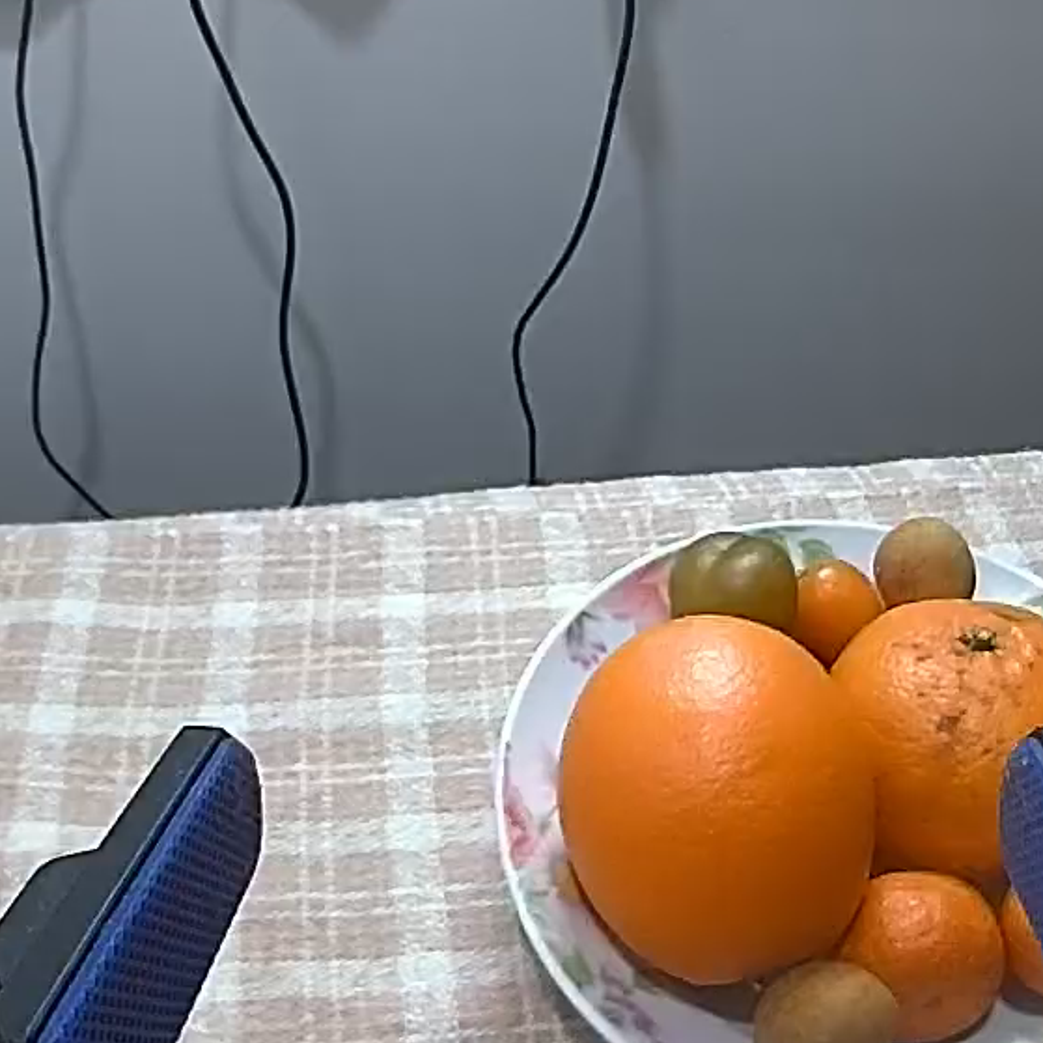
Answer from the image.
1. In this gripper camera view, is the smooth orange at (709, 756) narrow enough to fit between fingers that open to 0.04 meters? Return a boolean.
False
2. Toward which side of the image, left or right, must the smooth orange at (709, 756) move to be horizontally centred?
left
